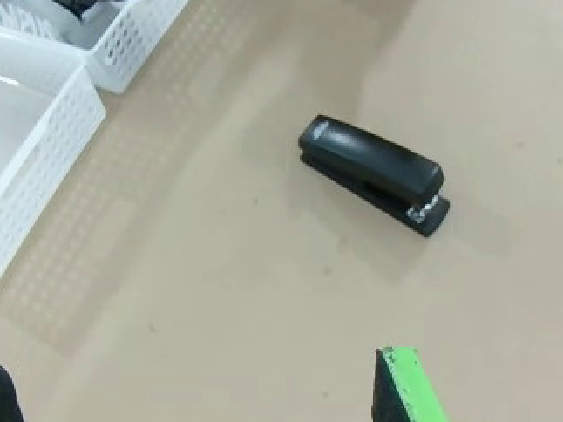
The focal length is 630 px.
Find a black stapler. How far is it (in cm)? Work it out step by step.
Position in the image: (387, 173)
Endpoints: (309, 125), (447, 210)
Apparent span = √((447 - 309)² + (210 - 125)²) = 162 px
True span ≈ 11.8 cm
Depth = focal length · true span / apparent span = 630 · 11.8 / 162 = 45.9 cm
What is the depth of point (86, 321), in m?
0.474
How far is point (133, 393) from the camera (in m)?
0.443
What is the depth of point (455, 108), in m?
0.488
